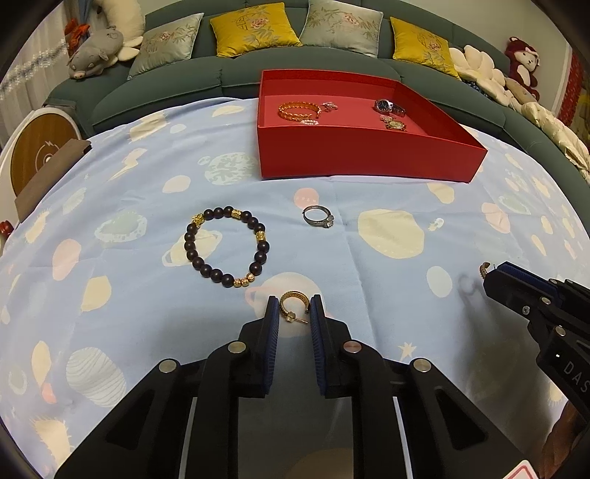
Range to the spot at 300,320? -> roughly 12.2 cm
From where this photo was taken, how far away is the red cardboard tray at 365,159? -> roughly 17.8 cm
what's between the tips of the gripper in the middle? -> it has a small gold-coloured ring between its tips.
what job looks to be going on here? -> it looks like jewelry is being picked up and sorted, probably into or out of the red box.
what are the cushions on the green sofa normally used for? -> they're for leaning on comfortably and for decorating the sofa.
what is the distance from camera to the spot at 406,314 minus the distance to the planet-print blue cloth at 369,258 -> roughly -2.3 cm
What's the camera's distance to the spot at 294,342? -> roughly 11.5 cm
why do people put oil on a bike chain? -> oil cuts down friction and helps stop the chain from rusting.
